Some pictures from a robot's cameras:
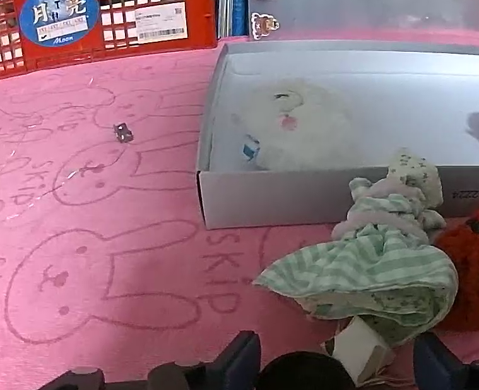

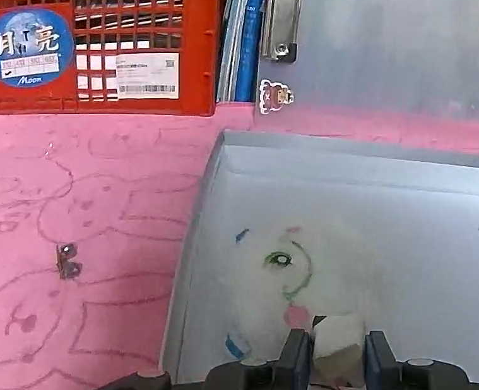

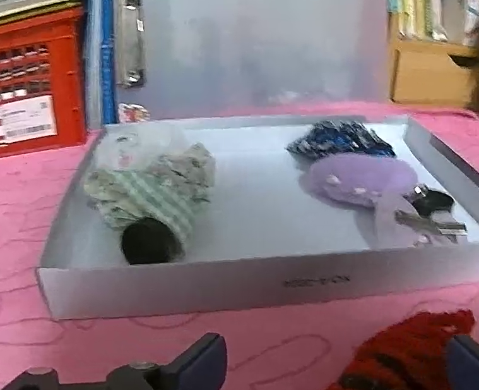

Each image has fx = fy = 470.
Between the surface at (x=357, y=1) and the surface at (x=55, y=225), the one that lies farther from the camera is the surface at (x=357, y=1).
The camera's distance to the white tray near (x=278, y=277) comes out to 24 centimeters.
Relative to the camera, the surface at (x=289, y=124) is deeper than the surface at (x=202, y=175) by 11 centimeters.
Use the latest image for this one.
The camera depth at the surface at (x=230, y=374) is 21 centimeters.
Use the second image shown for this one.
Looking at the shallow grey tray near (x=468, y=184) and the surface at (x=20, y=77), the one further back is the surface at (x=20, y=77).
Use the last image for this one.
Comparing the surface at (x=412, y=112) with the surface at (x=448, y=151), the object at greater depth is the surface at (x=412, y=112).
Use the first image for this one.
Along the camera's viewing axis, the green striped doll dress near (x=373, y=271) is 16 centimeters out.
